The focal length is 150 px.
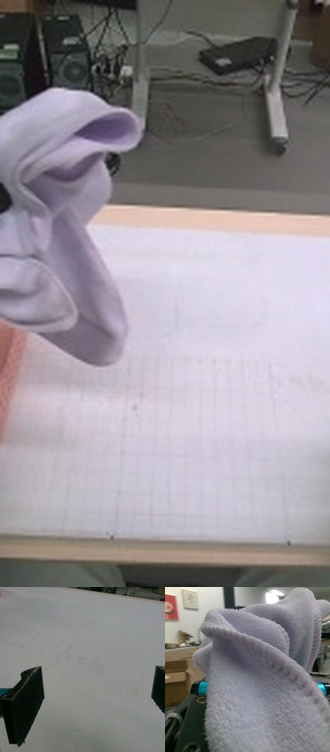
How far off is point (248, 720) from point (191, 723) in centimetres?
2.7

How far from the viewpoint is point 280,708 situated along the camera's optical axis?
0.064 meters

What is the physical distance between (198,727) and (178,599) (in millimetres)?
3680

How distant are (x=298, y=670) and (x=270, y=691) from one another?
0.016 meters

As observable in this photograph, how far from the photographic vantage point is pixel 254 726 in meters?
0.061

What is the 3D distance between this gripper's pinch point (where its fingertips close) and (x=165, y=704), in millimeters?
2513

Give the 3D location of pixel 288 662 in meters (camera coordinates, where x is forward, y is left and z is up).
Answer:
(0.067, -0.018, 0.003)

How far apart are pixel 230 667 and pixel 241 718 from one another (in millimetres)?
24

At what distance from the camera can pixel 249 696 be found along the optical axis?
66 mm

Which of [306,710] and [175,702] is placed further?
[175,702]

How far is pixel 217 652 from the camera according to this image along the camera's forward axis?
0.074 meters

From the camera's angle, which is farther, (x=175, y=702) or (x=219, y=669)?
(x=175, y=702)

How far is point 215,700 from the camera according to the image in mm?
64

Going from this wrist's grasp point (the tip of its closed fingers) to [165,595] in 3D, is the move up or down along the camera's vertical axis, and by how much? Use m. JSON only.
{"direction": "up", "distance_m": 1.483}

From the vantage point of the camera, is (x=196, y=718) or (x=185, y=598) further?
(x=185, y=598)

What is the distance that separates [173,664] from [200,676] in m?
0.672

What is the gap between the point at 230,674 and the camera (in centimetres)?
7.0

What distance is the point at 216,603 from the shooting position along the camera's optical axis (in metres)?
3.931

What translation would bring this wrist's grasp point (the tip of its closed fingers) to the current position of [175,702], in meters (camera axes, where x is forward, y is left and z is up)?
(2.134, 1.118, -0.493)

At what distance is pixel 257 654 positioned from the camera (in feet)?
0.230

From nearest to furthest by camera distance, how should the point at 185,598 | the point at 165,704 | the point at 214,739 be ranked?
the point at 214,739 → the point at 165,704 → the point at 185,598

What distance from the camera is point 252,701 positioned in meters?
0.065

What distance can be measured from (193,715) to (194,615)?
380.9cm

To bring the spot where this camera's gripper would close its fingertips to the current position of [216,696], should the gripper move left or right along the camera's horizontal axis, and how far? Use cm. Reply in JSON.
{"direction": "left", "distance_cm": 2.0}

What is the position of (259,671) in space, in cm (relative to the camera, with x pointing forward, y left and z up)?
(7.0, -0.6, -0.1)

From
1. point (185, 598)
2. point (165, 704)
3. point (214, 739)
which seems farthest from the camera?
point (185, 598)

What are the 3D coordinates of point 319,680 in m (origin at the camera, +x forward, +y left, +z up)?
(3.060, -1.456, -0.231)
